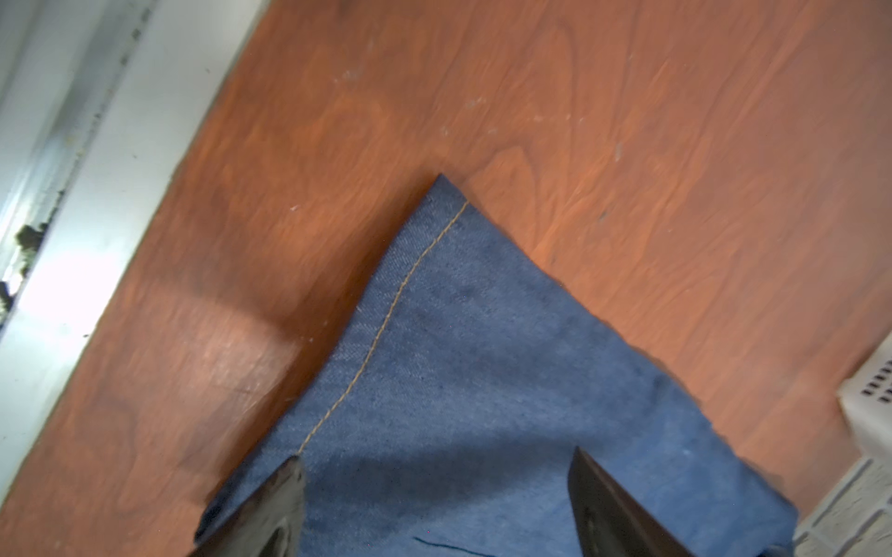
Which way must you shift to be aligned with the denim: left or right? right
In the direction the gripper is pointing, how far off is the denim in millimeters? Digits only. 53
